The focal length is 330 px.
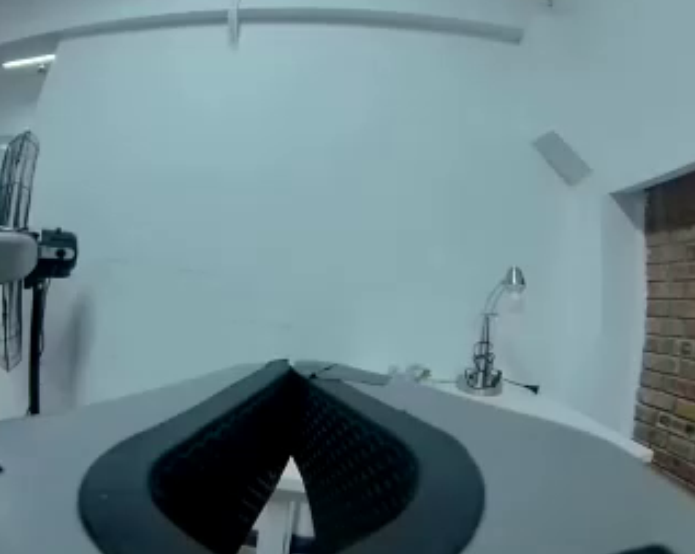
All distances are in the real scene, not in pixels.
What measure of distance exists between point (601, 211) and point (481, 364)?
2.130 feet

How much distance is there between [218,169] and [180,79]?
1.438ft

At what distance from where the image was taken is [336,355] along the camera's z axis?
43.68 inches

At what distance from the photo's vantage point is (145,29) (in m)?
1.02

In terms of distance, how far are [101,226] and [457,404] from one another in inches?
53.61

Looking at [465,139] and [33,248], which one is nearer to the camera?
[33,248]

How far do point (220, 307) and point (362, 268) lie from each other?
494 millimetres

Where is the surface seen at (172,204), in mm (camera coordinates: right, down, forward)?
(-624, -241, 1061)

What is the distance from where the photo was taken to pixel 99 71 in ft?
3.33

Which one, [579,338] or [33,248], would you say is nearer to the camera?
[33,248]

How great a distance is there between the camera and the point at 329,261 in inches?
43.35

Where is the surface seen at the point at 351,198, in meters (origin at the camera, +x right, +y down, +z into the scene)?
(0.018, -0.263, 1.100)

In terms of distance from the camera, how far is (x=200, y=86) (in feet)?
3.45

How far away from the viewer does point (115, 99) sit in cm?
102.8

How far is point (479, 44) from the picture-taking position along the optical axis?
112.1 centimetres

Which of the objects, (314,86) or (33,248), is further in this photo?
(314,86)

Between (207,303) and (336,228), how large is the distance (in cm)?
50.7

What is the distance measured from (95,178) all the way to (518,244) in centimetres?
161.7

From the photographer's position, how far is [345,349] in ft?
3.64

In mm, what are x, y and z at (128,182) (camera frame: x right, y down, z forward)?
(-824, -327, 1047)

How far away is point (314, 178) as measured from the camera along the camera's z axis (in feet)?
3.58
